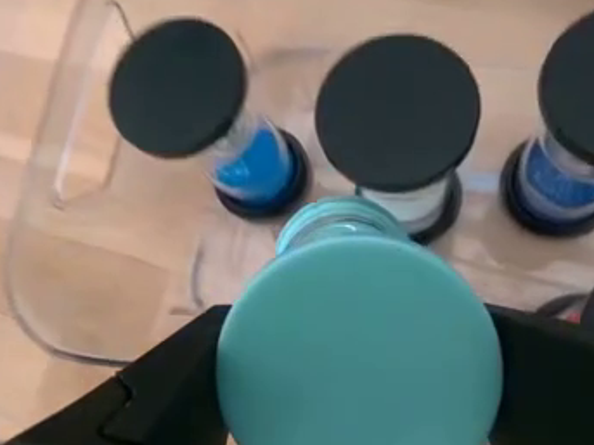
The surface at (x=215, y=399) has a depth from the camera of 8.6 cm.
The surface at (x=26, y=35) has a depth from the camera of 33.3 cm.
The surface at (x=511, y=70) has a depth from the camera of 26.1 cm.
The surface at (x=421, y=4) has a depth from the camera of 27.9 cm.
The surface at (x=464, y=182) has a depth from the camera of 25.4 cm.
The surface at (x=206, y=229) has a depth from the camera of 27.8 cm.
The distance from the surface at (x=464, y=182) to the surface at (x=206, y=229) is 12.4 cm.
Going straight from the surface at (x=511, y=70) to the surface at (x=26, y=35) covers 27.1 cm.
